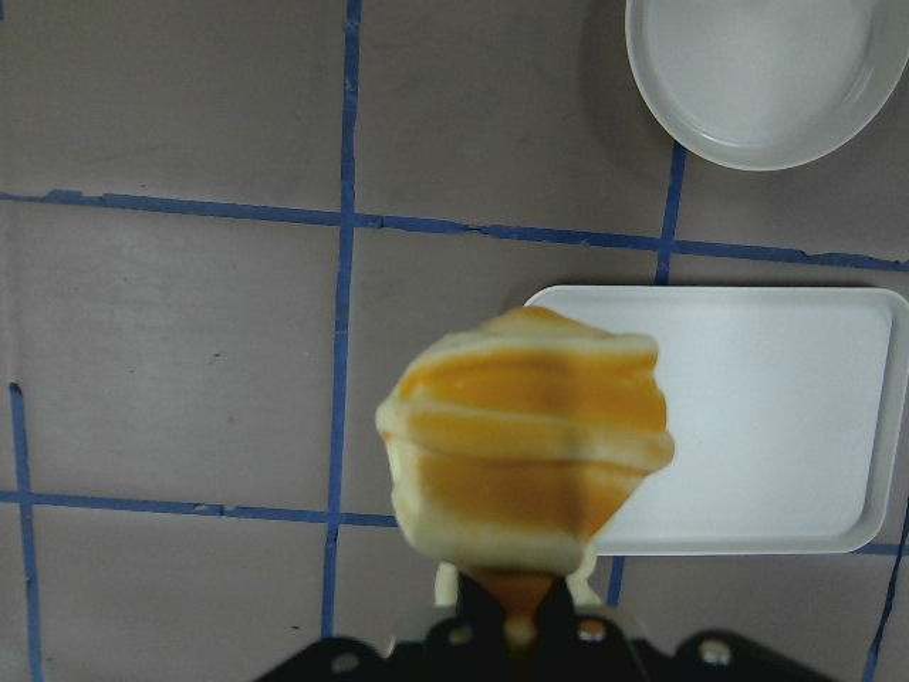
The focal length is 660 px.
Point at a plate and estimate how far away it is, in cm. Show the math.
Location: (781, 382)
Edges: (718, 287), (718, 553)
Span in the image = 553 - 287 = 266 px
Physical span ~ 22.0 cm
Depth = focal length * physical span / span in the image = 660 * 22.0 / 266 = 54.6 cm
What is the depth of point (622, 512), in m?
0.531
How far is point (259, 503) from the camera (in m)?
0.522
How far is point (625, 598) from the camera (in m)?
0.552
